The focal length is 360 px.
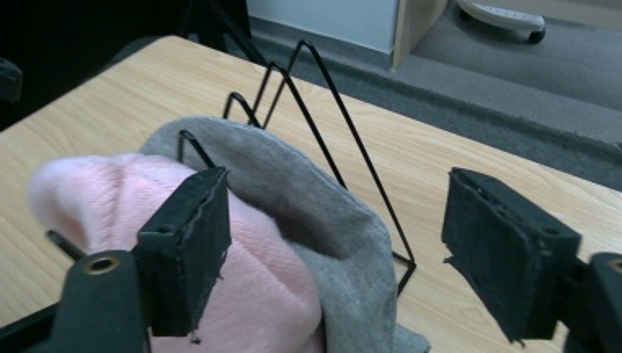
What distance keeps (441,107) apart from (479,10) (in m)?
0.594

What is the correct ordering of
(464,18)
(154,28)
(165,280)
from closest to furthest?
(165,280) < (154,28) < (464,18)

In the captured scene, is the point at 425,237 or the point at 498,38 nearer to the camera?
the point at 425,237

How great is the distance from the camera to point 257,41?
170.7 cm

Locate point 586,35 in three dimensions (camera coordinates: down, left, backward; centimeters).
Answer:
(-61.4, -119.8, -153.0)

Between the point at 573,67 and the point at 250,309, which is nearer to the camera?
the point at 250,309

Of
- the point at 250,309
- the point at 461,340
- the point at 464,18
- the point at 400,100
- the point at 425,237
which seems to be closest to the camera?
the point at 250,309

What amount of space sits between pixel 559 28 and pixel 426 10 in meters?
0.628

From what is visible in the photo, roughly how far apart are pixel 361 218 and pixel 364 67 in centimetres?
142.4

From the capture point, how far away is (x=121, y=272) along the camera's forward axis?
61 millimetres

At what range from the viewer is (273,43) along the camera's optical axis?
1684 millimetres

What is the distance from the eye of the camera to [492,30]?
1.607 m

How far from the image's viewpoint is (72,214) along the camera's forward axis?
119 mm

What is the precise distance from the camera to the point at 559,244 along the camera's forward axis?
65 mm

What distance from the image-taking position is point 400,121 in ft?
1.357

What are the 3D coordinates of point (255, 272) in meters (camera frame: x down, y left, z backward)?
(0.036, 0.021, -0.134)

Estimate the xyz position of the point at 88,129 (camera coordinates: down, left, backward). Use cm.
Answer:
(-5.8, 27.7, -43.6)

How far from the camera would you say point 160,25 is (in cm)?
151.5

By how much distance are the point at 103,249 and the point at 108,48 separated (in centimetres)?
155.6

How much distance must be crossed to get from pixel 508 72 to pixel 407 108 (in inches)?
18.50

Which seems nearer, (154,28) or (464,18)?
(154,28)

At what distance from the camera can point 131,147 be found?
1.348ft

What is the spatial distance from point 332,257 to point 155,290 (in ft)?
0.366
